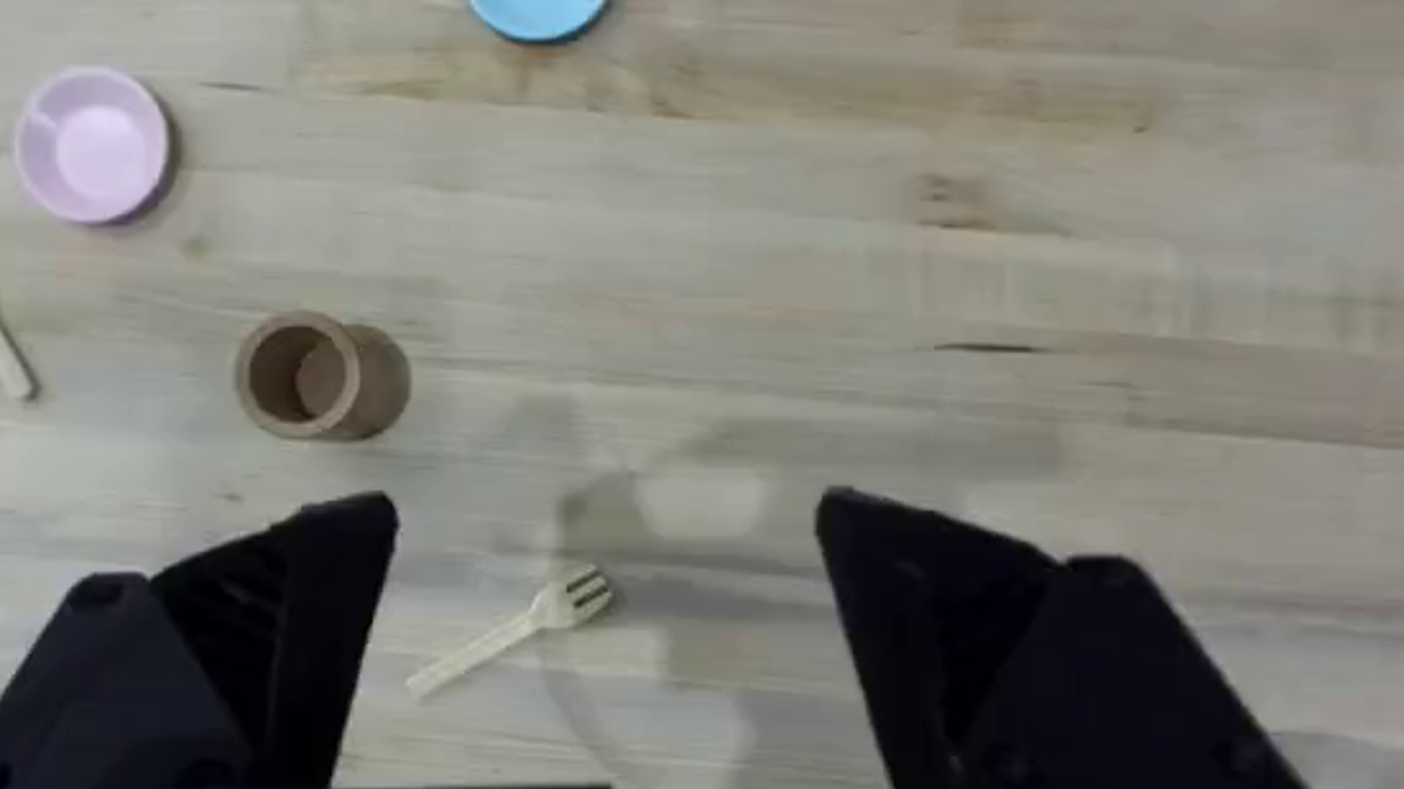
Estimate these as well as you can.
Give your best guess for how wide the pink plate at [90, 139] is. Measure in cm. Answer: 7.8
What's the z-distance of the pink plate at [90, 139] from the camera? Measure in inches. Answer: 18.8
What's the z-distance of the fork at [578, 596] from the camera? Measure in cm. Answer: 46.2
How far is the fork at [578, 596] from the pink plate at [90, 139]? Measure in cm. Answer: 34.2
